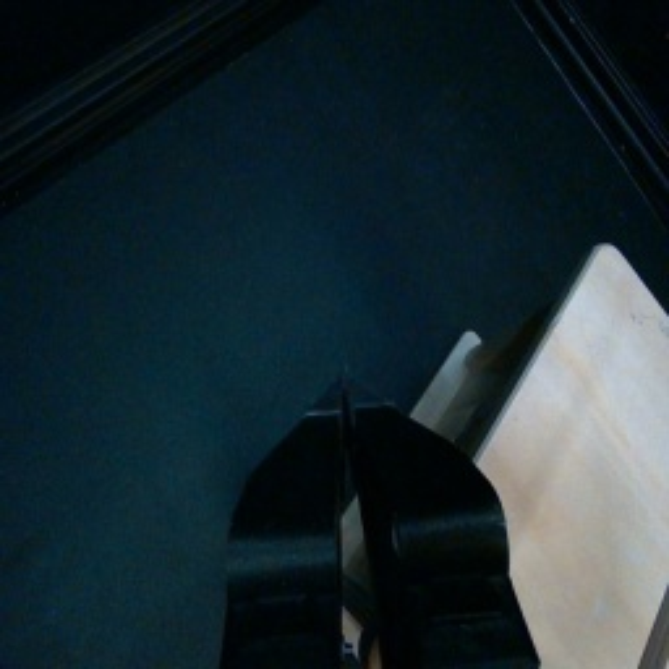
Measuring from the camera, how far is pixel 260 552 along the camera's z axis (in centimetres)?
7.1

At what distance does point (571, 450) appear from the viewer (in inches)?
5.08

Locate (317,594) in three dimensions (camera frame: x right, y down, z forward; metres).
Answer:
(-0.003, 0.033, 0.071)

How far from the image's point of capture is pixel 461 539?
0.234 feet

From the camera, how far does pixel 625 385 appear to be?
0.453ft

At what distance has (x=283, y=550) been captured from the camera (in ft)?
0.232

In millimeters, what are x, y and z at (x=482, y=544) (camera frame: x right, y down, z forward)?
(26, 27, 71)

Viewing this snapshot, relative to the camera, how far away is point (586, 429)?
0.131 meters

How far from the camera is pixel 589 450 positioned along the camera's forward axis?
0.428 ft

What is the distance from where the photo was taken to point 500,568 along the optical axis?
0.072m

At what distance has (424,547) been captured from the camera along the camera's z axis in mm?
71

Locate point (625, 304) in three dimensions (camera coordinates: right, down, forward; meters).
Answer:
(0.102, -0.009, 0.143)
